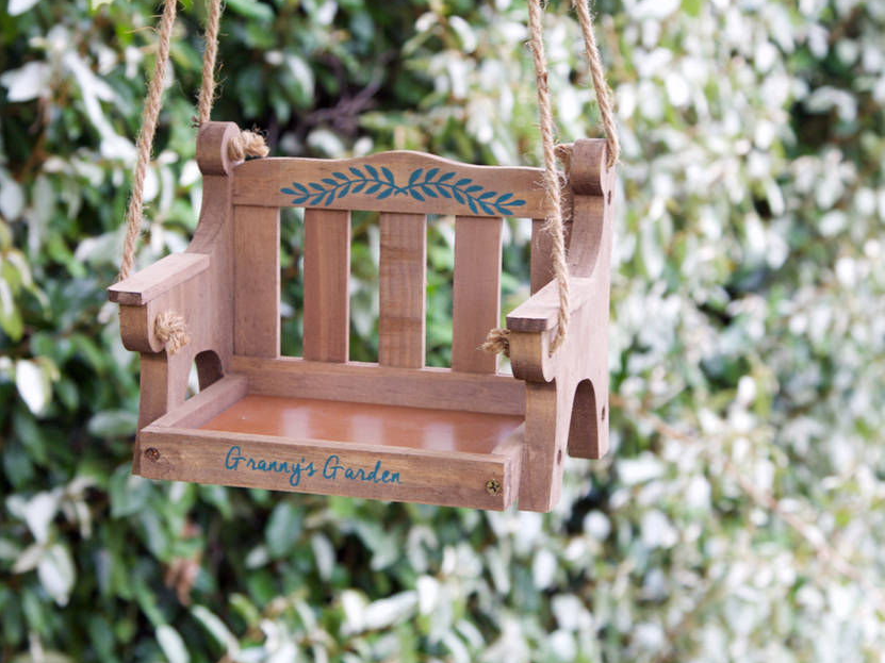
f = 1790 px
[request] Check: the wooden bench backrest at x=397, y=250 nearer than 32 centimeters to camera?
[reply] no
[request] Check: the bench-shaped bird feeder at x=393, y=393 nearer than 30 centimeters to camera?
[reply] no
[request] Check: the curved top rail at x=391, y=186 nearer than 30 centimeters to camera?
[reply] no
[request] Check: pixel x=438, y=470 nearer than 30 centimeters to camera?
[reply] no
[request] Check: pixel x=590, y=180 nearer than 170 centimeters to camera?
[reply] yes
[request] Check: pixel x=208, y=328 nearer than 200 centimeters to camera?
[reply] yes
